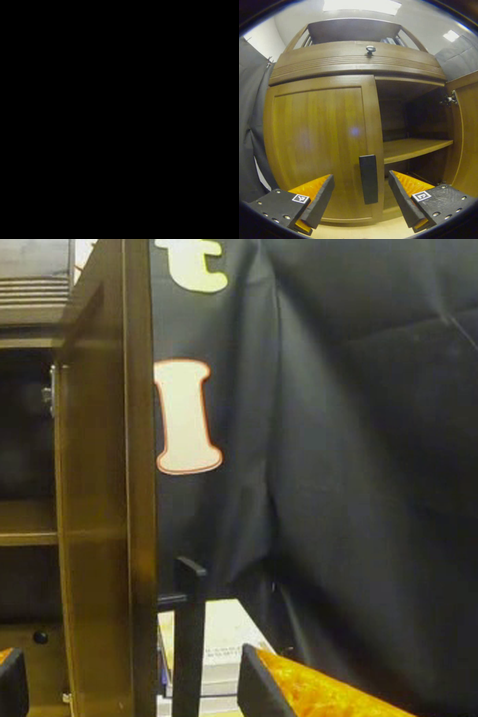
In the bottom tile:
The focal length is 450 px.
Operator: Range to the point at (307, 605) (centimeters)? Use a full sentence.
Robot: The point at (307, 605) sits 100 cm from the camera.
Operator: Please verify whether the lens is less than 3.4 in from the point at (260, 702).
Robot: nope
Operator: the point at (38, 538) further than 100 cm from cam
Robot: nope
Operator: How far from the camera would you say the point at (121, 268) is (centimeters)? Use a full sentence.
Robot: The point at (121, 268) lies at roughly 14 cm from the camera.
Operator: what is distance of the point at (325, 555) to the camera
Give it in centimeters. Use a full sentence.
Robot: Along the camera's viewing axis, the point at (325, 555) is 97 cm out.
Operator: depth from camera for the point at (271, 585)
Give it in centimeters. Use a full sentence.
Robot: Seen from the camera, the point at (271, 585) lies at a depth of 113 cm.
